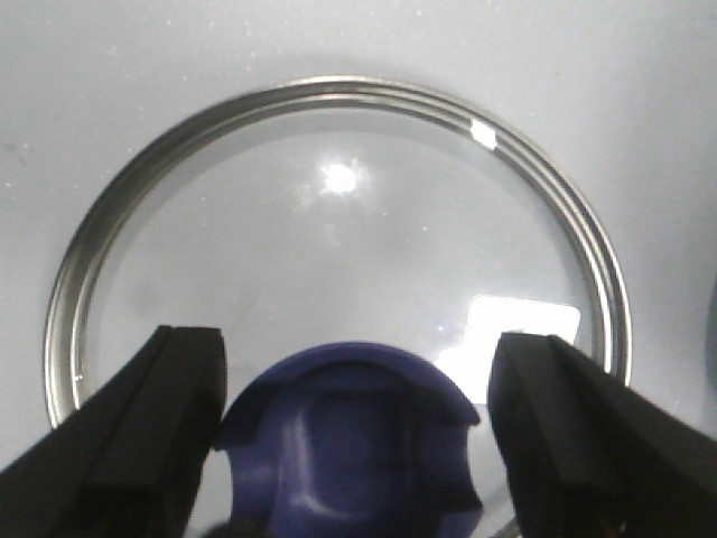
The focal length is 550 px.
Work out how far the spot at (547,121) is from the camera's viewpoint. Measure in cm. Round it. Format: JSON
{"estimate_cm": 17}
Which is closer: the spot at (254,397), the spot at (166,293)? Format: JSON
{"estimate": "spot at (254,397)"}
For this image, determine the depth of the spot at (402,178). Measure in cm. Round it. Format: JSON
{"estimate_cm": 17}
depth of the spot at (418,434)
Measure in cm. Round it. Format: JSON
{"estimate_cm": 12}
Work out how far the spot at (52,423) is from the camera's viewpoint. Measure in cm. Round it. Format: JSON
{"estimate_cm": 17}
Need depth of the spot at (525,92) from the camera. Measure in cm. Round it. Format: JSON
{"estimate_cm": 16}
